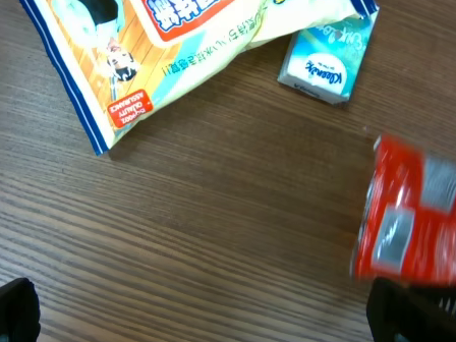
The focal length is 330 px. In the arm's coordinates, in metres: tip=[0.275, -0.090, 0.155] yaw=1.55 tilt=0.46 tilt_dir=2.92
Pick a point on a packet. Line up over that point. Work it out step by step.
Packet: pixel (443, 235)
Where the gripper would land: (180, 220)
Gap right in the image ≈ 0.209 m
Gap up in the image ≈ -0.011 m
Image right, in the arm's axes = (cos(yaw), sin(yaw)) = (cos(1.55), sin(1.55)) = (0.021, 1.000)
Image up, in the arm's axes = (-sin(yaw), cos(yaw)) = (-1.000, 0.021)
Move = gap right × image right + gap up × image up = 0.209 × (0.021, 1.000) + (-0.011) × (-1.000, 0.021) = (0.015, 0.209) m
New position = tip + move = (0.275, -0.090) + (0.015, 0.209) = (0.290, 0.119) m
Length of the move = √(0.015² + 0.209²) = 0.210 m
Lined up to begin with (within 0.02 m)? 0.210 ≥ 0.02, so no
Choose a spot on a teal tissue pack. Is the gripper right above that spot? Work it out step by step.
Teal tissue pack: pixel (328, 47)
Where the gripper would land: (180, 220)
Gap right in the image ≈ 0.104 m
Gap up in the image ≈ 0.130 m
Image right, in the arm's axes = (cos(yaw), sin(yaw)) = (cos(1.55), sin(1.55)) = (0.021, 1.000)
Image up, in the arm's axes = (-sin(yaw), cos(yaw)) = (-1.000, 0.021)
Move = gap right × image right + gap up × image up = 0.104 × (0.021, 1.000) + 0.130 × (-1.000, 0.021) = (-0.128, 0.107) m
New position = tip + move = (0.275, -0.090) + (-0.128, 0.107) = (0.147, 0.017) m
Length of the move = √((-0.128)² + 0.107²) = 0.167 m
Lined up (within 0.02 m)? 0.167 ≥ 0.02, so no
